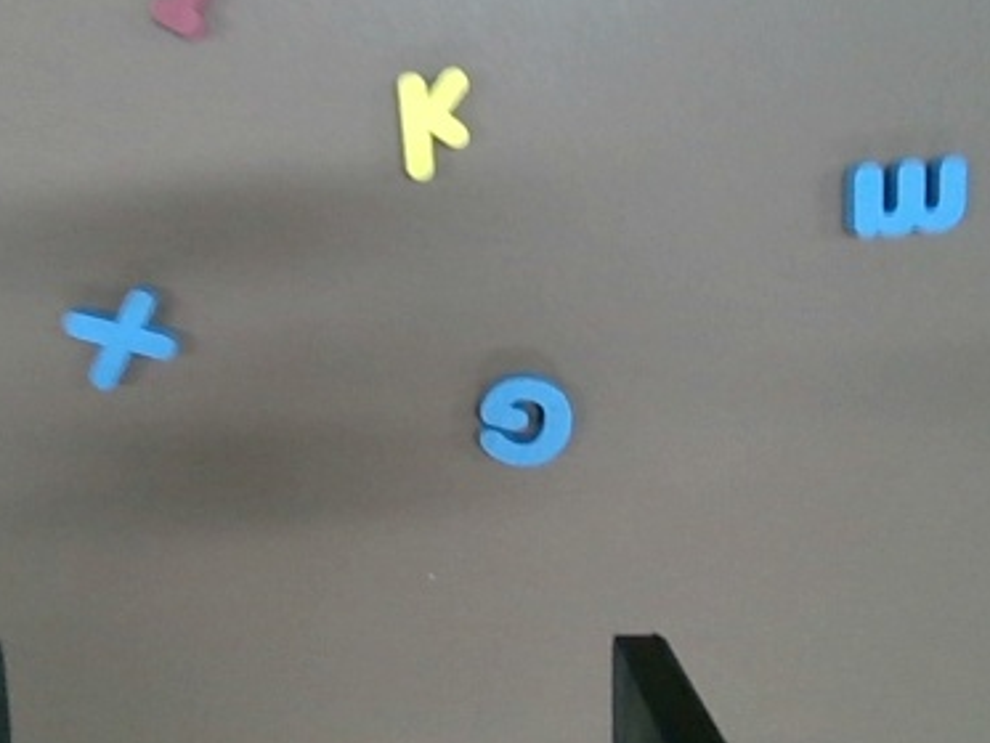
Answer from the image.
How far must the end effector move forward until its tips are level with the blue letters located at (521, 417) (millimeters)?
Approximately 186 mm.
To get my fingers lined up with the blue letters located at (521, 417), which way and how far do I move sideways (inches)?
Maybe 2.4 in right.
